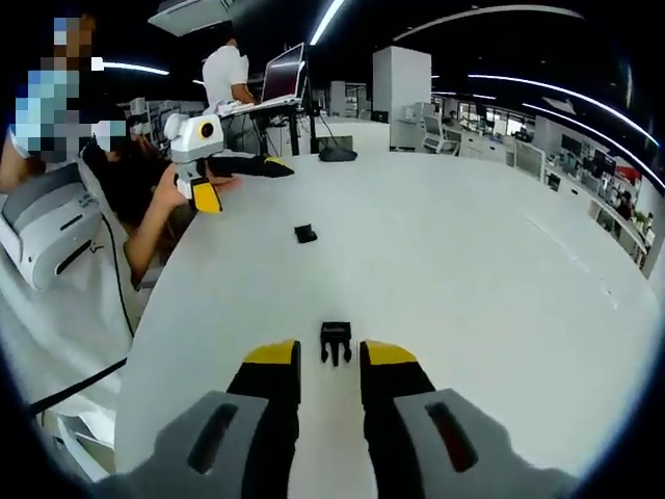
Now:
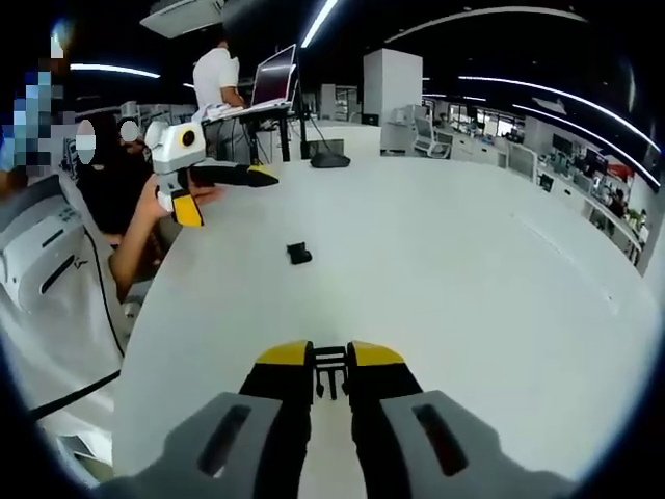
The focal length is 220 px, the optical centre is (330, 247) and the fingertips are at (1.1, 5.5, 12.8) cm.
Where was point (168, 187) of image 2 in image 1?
[188, 175]
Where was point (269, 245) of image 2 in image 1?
[281, 228]
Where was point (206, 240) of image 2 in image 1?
[221, 226]
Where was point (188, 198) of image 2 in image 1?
[207, 185]
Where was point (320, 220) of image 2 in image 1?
[329, 209]
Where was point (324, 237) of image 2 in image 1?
[331, 222]
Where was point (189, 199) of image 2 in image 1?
[208, 186]
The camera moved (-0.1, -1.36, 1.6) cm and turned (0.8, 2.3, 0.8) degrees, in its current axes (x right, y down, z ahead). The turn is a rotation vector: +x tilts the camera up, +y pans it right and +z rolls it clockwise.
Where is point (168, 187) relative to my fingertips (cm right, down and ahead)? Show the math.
Same point in image 1: (188, 175)
Lens distortion: too large to triangulate
Depth by eye ≈ 20.9 cm
Right of the camera ≈ -19.9 cm
Down from the camera ≈ -7.4 cm
Offset = (right, down, depth) − fingertips = (-19.9, -7.4, 20.9) − (1.1, 5.5, 12.8) = (-21.0, -12.9, 8.1) cm
Between the fingers? no
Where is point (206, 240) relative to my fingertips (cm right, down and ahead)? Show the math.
Same point in image 1: (221, 226)
Lens distortion: too large to triangulate
Depth by eye ≈ 25.0 cm
Right of the camera ≈ -16.0 cm
Down from the camera ≈ -0.9 cm
Offset = (right, down, depth) − fingertips = (-16.0, -0.9, 25.0) − (1.1, 5.5, 12.8) = (-17.1, -6.4, 12.2) cm
Between the fingers? no
